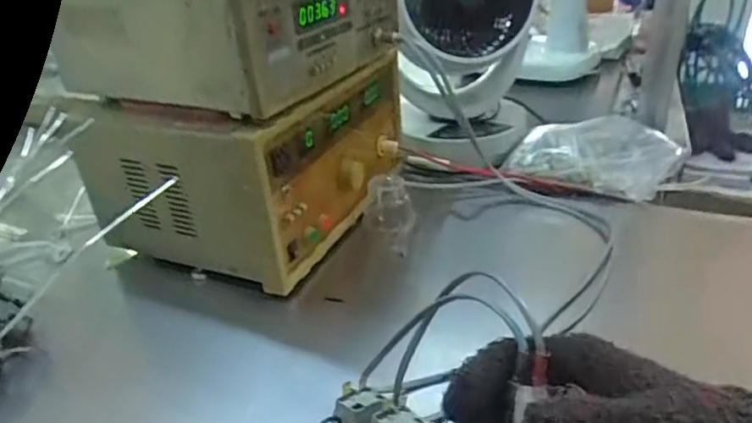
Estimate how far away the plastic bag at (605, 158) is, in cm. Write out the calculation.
Endpoints: (527, 135), (677, 169)
True span ~ 20.0 cm
Span in pixels = sqrt((677 - 527)**2 + (169 - 135)**2) = 154 px
Focal length ~ 560 px
Distance = focal length * true span / span in pixels = 560 * 20.0 / 154 = 72.7 cm
